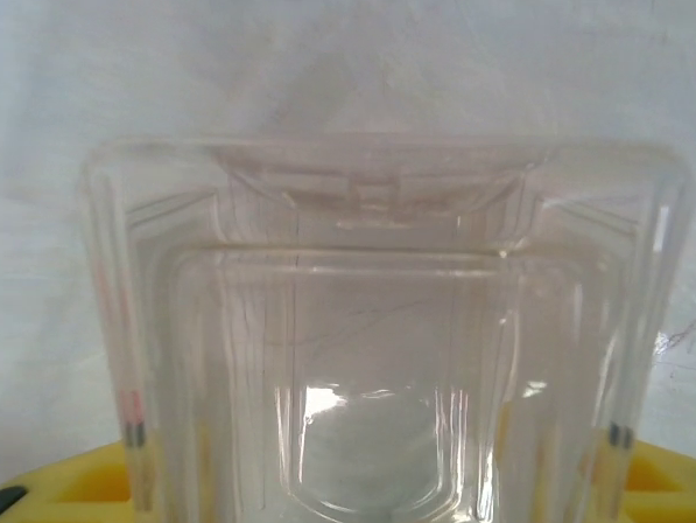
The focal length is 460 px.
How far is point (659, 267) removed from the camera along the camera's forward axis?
0.376 feet

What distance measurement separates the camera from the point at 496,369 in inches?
4.93

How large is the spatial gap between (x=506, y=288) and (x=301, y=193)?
0.202 ft

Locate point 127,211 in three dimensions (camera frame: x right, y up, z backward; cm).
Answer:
(-6.7, 1.5, -13.8)

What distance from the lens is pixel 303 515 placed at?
0.137 m

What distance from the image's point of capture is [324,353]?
130mm

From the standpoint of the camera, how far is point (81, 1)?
0.133 m

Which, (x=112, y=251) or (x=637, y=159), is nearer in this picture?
(x=637, y=159)

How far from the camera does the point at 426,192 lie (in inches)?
4.76

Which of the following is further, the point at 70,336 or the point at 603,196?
the point at 70,336

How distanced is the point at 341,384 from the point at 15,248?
0.377ft

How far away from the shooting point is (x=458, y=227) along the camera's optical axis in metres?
0.123

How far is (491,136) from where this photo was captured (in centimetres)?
11.6

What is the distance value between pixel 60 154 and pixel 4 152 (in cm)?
2.1

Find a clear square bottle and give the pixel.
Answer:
[381, 329]

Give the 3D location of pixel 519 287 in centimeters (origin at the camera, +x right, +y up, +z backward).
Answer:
(4.6, -0.7, -12.3)

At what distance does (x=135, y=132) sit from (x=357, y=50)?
0.227 feet

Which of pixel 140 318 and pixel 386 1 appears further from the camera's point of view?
pixel 140 318
